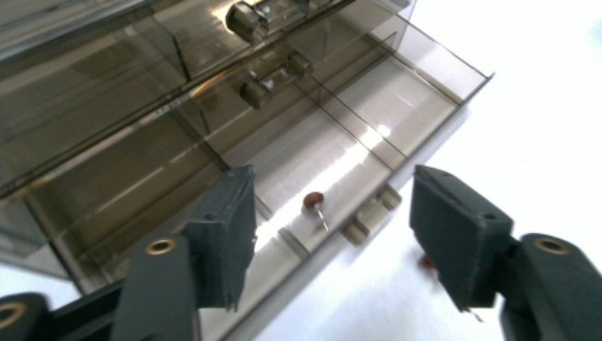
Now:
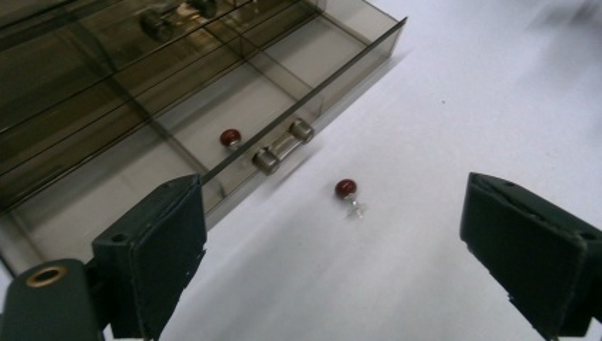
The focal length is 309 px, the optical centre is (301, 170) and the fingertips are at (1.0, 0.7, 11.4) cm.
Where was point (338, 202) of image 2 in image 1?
[422, 272]
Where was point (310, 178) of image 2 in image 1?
[391, 243]
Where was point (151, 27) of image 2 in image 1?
[251, 96]
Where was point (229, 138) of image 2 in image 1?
[313, 201]
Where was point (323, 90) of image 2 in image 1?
[413, 156]
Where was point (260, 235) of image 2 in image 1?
[345, 306]
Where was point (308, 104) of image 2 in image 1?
[399, 171]
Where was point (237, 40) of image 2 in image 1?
[317, 90]
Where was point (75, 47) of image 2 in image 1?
[180, 119]
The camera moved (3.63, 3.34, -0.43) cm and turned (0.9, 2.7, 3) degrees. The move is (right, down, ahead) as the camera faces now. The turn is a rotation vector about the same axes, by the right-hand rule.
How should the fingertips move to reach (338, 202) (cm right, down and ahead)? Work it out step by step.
In image 1: (422, 272)
Lens distortion: small
Corrected for the turn = (422, 272) rotated by (-0.9, -2.7, -3) degrees = (411, 270)
Shift in x = 411 - 338 = 73 px
Pixels from centre = 411 - 301 = 110 px
Depth = (focal length * move right - pixels from centre * move ahead) / shift = (309 * 3.63 - 110 * (-0.43)) / 73 = (1121.67 - (-47.3)) / 73 = 1168.97 / 73 = 16.0 cm
Right of the camera = (x - centre x) * depth / focal length = (338 - 301) * 16.0 / 309 = 1.9 cm
Down from the camera = (y - centre y) * depth / focal length = (202 - 170) * 16.0 / 309 = 1.7 cm
From the fingertips = (right, down, depth) - fingertips = (1.9, 1.7, 16.0) - (1.0, 0.7, 11.4) = (0.9, 1.0, 4.6) cm
Between the fingers? no
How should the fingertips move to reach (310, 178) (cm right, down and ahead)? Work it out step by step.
In image 1: (391, 243)
Lens distortion: small
Corrected for the turn = (391, 243) rotated by (-0.9, -2.7, -3) degrees = (379, 243)
Shift in x = 379 - 310 = 69 px
Pixels from centre = 379 - 301 = 78 px
Depth = (focal length * move right - pixels from centre * move ahead) / shift = (309 * 3.63 - 78 * (-0.43)) / 69 = (1121.67 - (-33.54)) / 69 = 1155.21 / 69 = 16.7 cm
Right of the camera = (x - centre x) * depth / focal length = (310 - 301) * 16.7 / 309 = 0.5 cm
Down from the camera = (y - centre y) * depth / focal length = (178 - 170) * 16.7 / 309 = 0.4 cm
From the fingertips = (right, down, depth) - fingertips = (0.5, 0.4, 16.7) - (1.0, 0.7, 11.4) = (-0.5, -0.3, 5.3) cm
Between the fingers? no
